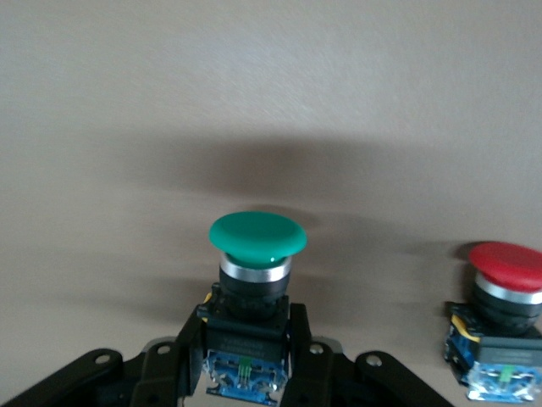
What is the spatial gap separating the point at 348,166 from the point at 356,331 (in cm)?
9.8

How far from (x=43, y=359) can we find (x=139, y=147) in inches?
6.16

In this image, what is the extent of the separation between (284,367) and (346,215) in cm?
8.2

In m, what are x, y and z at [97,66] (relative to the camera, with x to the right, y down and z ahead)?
(-0.089, -0.070, 0.165)

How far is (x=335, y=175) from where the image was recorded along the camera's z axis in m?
0.171

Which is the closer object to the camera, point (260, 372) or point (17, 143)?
point (260, 372)

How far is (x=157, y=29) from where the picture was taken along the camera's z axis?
15.9 centimetres

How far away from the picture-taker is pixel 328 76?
0.525ft

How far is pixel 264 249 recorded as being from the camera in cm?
12.5

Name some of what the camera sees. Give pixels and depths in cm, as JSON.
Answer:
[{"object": "red-capped button", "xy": [505, 293], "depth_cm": 15.4}]

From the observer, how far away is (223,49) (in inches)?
6.28

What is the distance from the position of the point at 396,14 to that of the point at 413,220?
0.332ft

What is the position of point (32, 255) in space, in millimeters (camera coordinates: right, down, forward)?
(-143, 30, 193)

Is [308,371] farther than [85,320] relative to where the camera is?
No

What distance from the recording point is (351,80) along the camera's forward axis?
0.160 metres

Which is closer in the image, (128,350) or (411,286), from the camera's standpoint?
(411,286)

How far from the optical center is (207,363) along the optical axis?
138 mm

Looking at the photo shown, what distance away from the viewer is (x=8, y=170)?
181 mm
